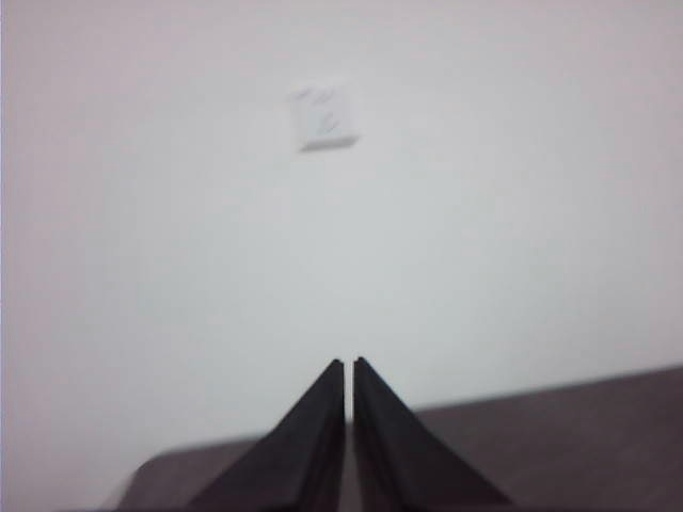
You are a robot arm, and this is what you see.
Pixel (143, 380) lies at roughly 0.75 m from the camera.
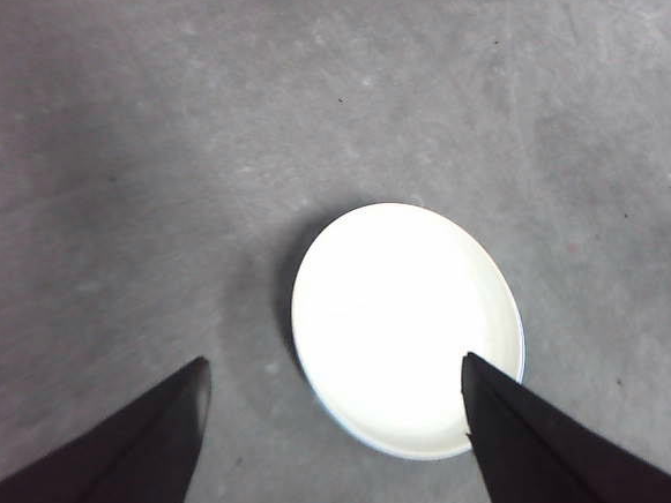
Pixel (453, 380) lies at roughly 0.44 m from the camera.
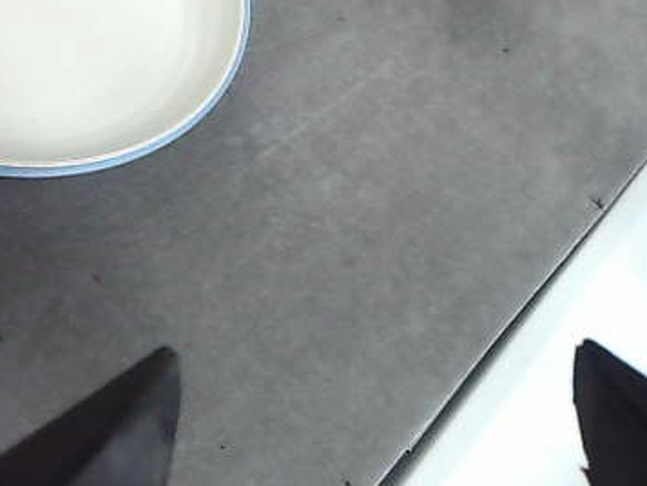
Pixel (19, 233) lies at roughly 0.35 m from the camera.
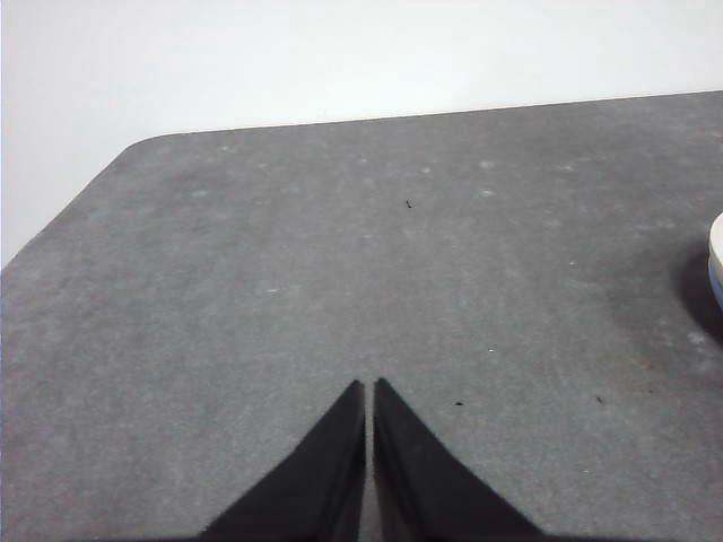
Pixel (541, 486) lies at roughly 0.23 m from the camera.
